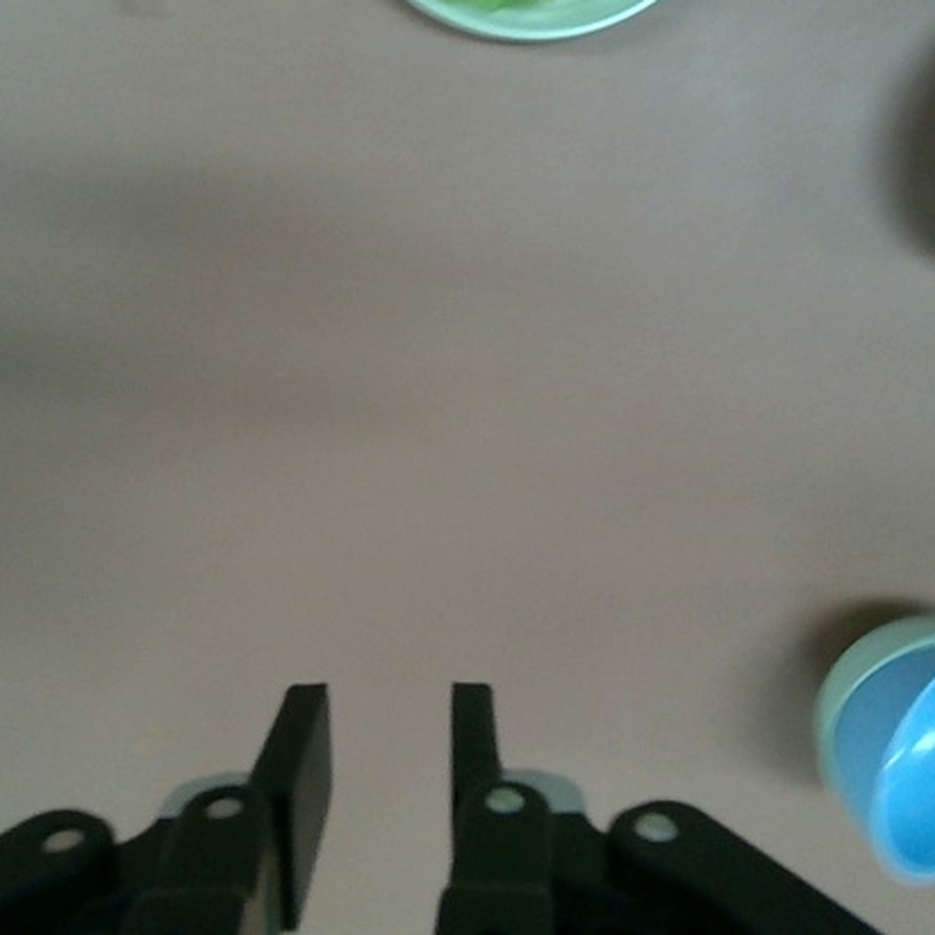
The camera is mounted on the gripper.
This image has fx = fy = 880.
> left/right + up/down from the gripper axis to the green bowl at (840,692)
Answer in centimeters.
Right by 22.8 centimeters / down by 12.6 centimeters
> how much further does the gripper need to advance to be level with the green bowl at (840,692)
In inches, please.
Around 12.2 inches
